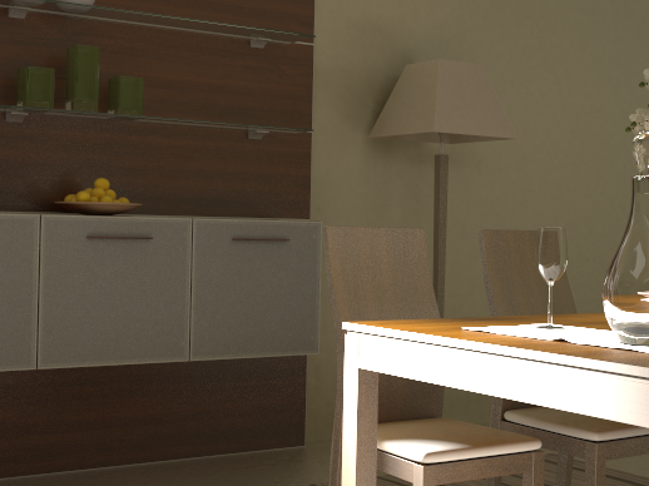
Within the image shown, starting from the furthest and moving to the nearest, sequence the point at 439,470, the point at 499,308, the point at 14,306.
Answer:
the point at 14,306, the point at 499,308, the point at 439,470

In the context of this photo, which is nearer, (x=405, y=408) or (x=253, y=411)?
(x=405, y=408)

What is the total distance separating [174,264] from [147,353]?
0.36m

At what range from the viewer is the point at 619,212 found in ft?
20.7

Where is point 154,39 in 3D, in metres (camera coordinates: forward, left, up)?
(4.67, 0.72, 0.86)

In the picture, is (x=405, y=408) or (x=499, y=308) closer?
(x=405, y=408)

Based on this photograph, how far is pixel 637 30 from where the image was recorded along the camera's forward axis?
6.35 meters

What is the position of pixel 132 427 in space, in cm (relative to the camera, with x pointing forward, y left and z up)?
(466, 80, -77)

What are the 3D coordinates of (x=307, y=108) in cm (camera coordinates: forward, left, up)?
(509, 8, 62)

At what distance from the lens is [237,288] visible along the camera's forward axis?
453 cm

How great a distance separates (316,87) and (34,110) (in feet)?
4.78

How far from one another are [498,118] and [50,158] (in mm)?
2010

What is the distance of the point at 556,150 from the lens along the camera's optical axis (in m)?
6.02

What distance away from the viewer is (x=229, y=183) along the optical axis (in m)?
4.88

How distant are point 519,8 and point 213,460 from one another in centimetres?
285

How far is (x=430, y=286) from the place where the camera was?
10.7ft

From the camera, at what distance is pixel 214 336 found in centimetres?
447

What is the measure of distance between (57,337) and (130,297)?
0.32 meters

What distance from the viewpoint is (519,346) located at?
2177 mm

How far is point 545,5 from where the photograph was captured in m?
5.95

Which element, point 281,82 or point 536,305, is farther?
point 281,82

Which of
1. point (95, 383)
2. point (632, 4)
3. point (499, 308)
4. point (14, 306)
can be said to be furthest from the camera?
point (632, 4)

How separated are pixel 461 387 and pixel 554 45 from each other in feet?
13.3
